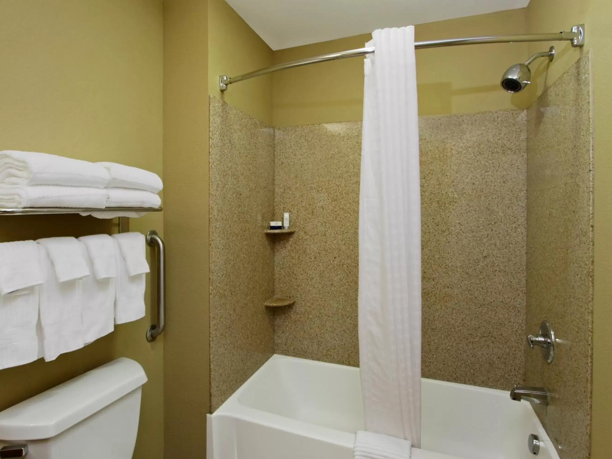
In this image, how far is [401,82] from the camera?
1254mm

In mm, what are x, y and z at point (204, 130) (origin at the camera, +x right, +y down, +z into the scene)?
(-490, -480, 1527)

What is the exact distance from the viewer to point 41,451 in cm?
88

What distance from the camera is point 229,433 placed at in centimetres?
155

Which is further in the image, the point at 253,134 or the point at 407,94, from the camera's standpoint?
the point at 253,134

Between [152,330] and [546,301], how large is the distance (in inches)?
71.9

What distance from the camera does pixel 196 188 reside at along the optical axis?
155 centimetres

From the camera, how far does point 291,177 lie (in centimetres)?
218

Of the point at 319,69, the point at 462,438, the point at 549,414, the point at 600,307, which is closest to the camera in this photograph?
the point at 600,307

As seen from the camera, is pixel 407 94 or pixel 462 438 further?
pixel 462 438

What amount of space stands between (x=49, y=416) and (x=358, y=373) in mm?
1568

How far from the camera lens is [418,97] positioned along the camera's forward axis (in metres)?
1.92

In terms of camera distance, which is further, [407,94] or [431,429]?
[431,429]

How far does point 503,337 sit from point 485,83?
141cm

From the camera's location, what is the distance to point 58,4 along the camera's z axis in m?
1.09

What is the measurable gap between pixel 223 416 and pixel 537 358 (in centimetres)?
154

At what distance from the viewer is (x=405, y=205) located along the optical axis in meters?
1.26

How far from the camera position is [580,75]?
1183 millimetres

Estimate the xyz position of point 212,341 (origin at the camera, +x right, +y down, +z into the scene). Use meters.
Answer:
(-0.45, 0.54, 1.54)

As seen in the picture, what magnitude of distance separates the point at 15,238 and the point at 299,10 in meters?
1.72

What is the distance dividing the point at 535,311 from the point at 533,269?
0.68ft

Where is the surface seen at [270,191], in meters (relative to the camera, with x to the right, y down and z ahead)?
(-0.24, -0.26, 2.17)

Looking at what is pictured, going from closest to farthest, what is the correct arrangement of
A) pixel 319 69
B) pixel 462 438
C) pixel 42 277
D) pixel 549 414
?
1. pixel 42 277
2. pixel 549 414
3. pixel 462 438
4. pixel 319 69
